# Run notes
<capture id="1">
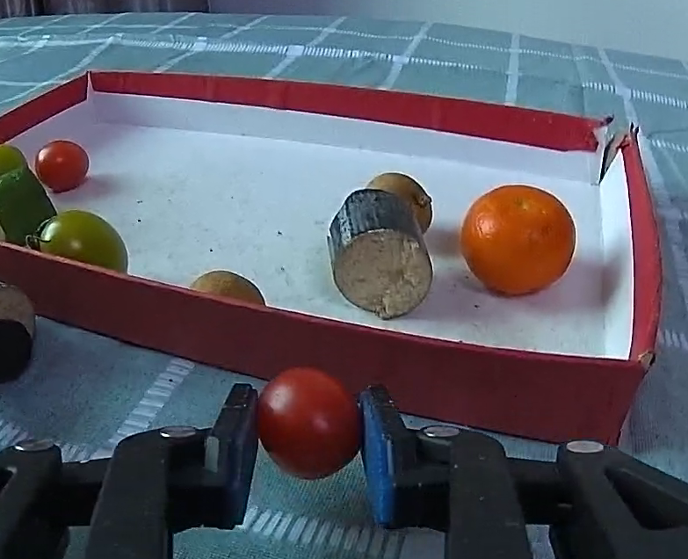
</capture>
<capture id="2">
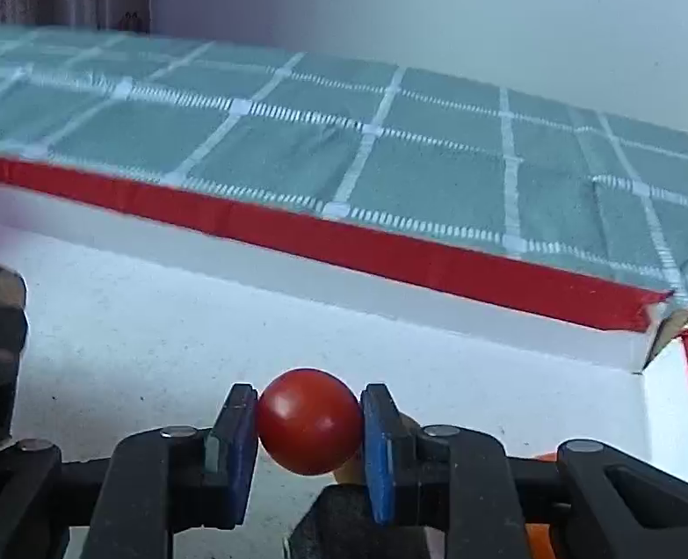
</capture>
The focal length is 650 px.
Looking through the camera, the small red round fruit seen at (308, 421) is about 12.7cm away.
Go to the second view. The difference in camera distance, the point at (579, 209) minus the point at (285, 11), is -76.5cm.
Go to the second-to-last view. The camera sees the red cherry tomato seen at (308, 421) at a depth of 12.7cm.
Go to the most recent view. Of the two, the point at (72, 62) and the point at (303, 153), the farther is the point at (72, 62).
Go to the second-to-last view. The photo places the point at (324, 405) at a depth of 12.9cm.
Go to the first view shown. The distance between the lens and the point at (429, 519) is 9.5cm.
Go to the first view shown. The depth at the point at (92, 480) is 8.9cm.
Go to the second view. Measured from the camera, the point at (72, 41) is 54.2cm away.
